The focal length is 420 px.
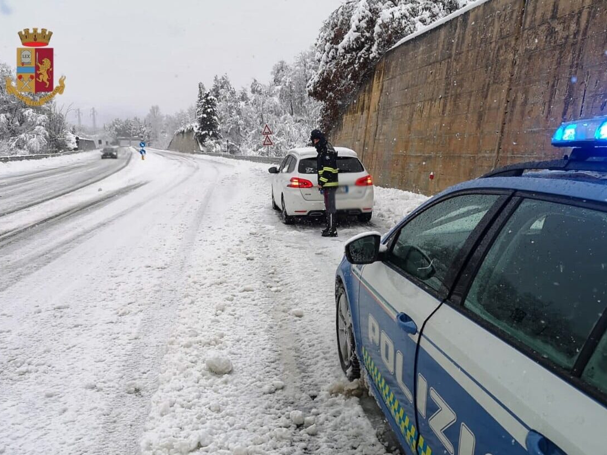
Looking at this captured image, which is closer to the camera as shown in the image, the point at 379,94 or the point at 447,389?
the point at 447,389

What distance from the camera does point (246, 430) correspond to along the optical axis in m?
2.63

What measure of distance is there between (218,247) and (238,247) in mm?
339

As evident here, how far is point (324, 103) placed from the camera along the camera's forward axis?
20769mm

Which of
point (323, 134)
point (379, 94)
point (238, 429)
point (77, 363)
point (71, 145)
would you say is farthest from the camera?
point (71, 145)

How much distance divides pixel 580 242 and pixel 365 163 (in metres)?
15.6

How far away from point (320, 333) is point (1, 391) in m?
2.49

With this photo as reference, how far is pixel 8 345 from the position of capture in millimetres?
3748

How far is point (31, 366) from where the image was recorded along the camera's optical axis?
135 inches

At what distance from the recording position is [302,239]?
7.72 meters

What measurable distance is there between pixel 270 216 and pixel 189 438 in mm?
7793

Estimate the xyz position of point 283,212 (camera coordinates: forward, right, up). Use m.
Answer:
(9.19, -0.43, 0.34)

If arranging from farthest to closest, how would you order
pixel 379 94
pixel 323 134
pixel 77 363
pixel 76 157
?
pixel 76 157 → pixel 379 94 → pixel 323 134 → pixel 77 363

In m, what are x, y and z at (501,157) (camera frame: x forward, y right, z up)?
(8.64, 4.19, 1.48)

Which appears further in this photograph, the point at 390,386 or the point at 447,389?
the point at 390,386

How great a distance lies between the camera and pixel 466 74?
10.2 m

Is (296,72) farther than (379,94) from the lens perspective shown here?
Yes

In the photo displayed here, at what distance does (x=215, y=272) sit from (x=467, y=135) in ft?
23.5

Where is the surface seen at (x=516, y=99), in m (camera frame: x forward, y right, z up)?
(8.41, 4.40, 2.65)

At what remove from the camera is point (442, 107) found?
11125mm

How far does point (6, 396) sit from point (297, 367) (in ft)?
6.82

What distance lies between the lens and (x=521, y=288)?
57.8 inches

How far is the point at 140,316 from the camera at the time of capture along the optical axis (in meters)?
4.33
